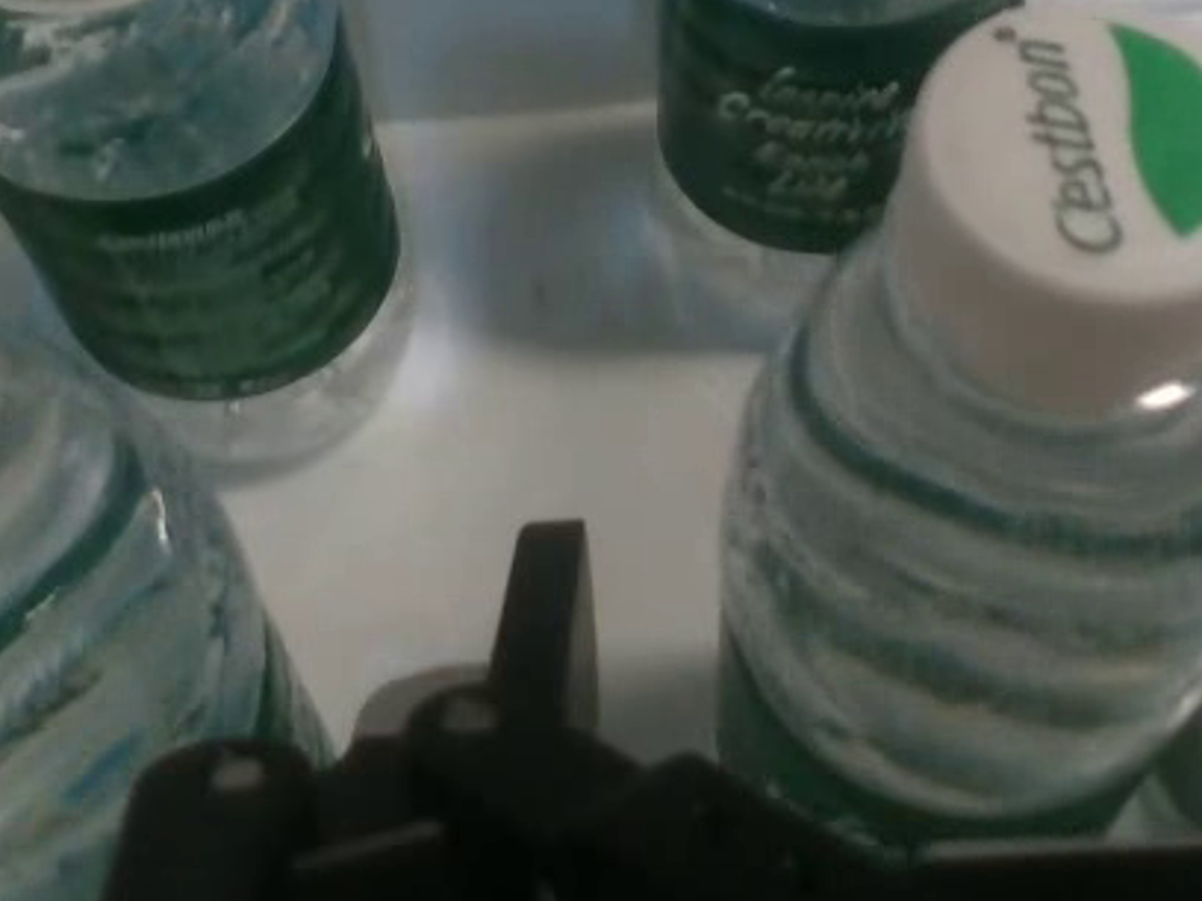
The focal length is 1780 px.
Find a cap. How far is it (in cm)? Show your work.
Location: (1097, 189)
Edges: (1021, 405), (1149, 22)
Apparent size = √((1149 - 1021)² + (405 - 22)²) = 404 px
True size ≈ 3.5 cm
Distance from the camera = focal length × true size / apparent size = 1780 × 3.5 / 404 = 15.4 cm
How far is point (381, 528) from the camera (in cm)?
32.9
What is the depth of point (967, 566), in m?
0.18
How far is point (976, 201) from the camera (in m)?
0.14
